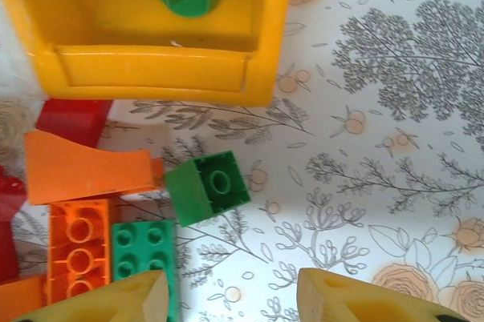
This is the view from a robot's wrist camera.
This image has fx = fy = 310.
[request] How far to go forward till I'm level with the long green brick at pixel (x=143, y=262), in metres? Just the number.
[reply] 0.057
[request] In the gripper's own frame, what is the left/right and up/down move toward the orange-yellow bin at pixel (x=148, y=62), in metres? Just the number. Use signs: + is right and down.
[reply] (-0.040, -0.053)
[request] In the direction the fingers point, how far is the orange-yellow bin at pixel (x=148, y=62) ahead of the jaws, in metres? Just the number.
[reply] 0.090
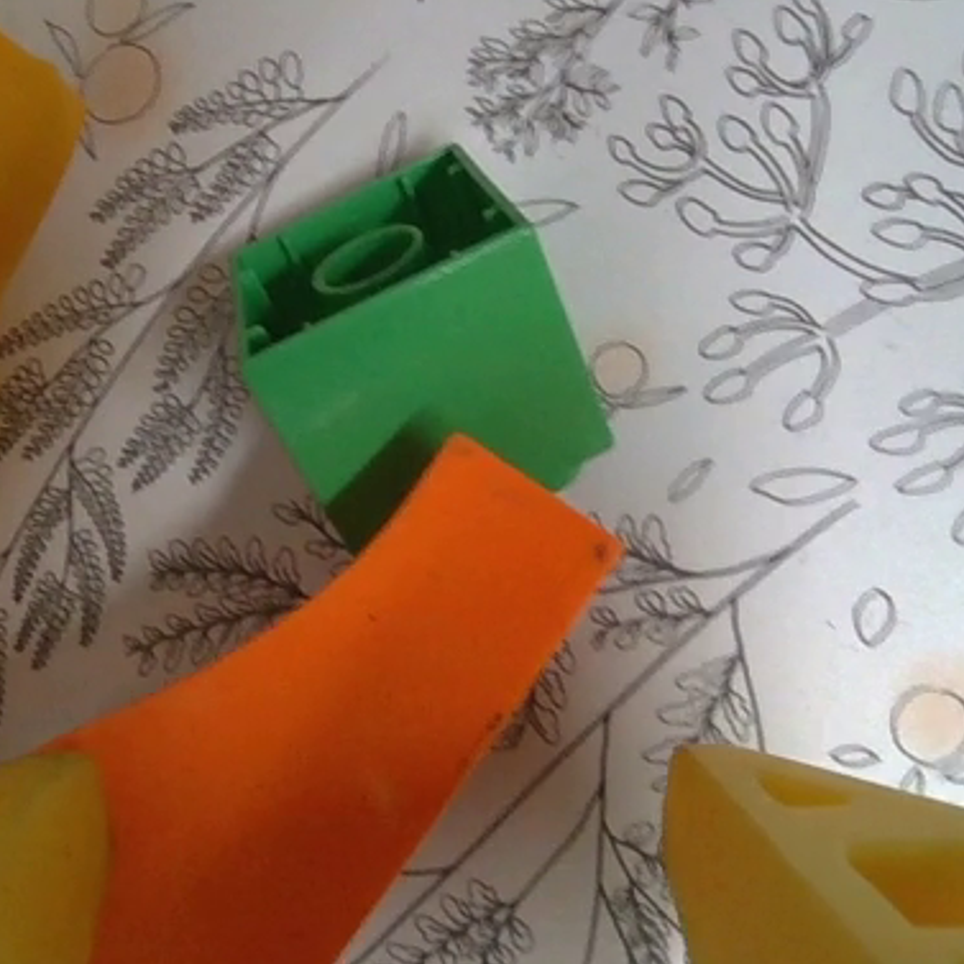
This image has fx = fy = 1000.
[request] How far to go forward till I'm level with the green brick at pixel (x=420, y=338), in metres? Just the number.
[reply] 0.023
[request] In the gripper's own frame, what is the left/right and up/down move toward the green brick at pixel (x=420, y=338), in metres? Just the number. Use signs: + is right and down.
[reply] (0.003, -0.037)
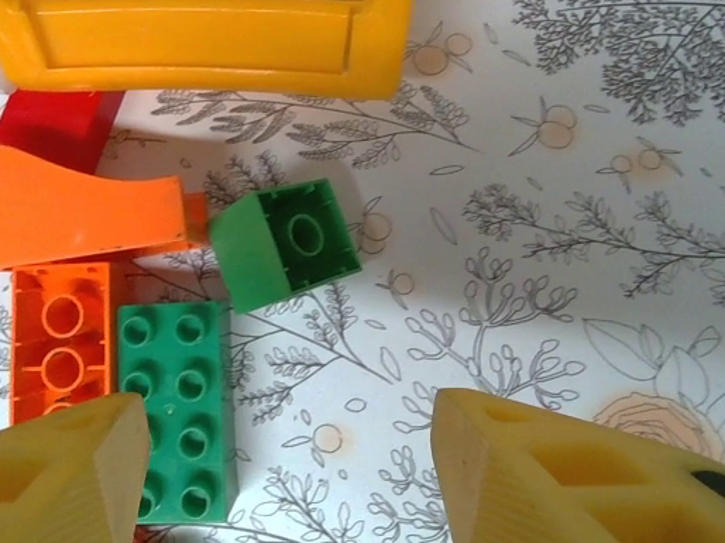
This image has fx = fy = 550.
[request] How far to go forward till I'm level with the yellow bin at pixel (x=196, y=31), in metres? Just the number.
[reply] 0.091
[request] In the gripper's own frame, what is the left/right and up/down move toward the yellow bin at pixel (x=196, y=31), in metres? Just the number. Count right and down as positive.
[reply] (-0.025, -0.051)
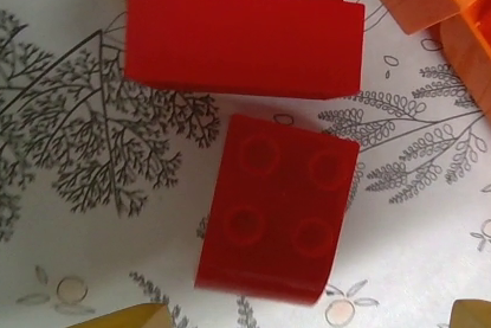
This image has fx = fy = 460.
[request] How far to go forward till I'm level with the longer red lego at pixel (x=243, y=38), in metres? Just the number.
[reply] 0.024
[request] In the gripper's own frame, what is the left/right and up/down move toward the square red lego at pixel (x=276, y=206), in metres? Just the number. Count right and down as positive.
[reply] (-0.008, -0.015)
